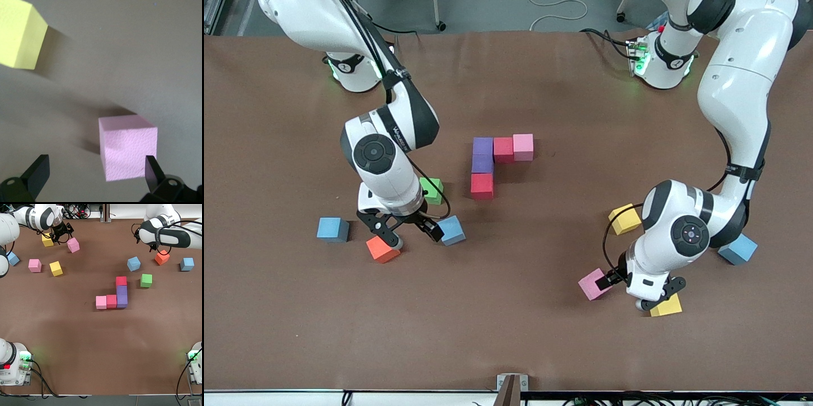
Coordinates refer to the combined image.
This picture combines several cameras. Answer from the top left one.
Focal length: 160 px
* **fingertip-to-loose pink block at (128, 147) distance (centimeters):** 3.9
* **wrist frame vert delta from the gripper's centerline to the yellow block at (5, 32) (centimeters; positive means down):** -12.7
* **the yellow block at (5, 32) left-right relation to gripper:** left
